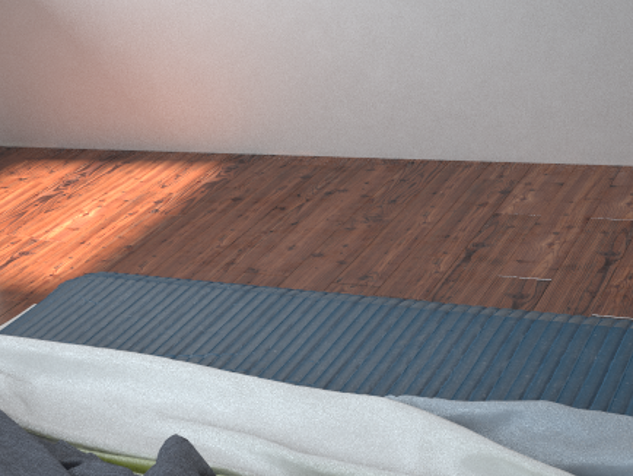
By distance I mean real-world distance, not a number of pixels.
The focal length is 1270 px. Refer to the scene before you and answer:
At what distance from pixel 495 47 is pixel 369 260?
0.90 metres

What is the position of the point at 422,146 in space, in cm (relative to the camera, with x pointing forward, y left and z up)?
(425, -34, 30)

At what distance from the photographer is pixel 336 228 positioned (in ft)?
12.4

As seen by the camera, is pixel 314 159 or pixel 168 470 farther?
pixel 314 159

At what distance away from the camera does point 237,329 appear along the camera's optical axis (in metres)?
2.50

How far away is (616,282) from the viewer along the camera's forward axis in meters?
3.25

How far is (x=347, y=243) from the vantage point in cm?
367

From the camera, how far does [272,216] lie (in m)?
3.93

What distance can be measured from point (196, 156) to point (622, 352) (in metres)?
2.53

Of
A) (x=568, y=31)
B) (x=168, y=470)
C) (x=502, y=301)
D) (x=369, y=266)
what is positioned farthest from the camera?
(x=568, y=31)

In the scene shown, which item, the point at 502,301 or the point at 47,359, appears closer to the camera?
the point at 47,359

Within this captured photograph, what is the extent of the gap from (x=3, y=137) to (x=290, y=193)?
4.85 feet

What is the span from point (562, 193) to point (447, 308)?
144 centimetres

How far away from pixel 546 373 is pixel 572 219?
147 cm

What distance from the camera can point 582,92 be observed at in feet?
13.0

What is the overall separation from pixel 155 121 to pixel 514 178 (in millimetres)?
1374

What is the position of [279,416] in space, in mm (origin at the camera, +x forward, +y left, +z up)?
(2078, 62, -270)

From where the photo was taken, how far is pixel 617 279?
326 centimetres

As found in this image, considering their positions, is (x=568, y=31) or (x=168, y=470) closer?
(x=168, y=470)

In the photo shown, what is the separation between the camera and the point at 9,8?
4739 mm

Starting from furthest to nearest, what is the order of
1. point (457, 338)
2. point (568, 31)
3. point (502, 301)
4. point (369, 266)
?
point (568, 31) → point (369, 266) → point (502, 301) → point (457, 338)

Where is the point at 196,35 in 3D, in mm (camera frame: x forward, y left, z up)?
(4442, 418, 702)

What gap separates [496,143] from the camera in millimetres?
4134
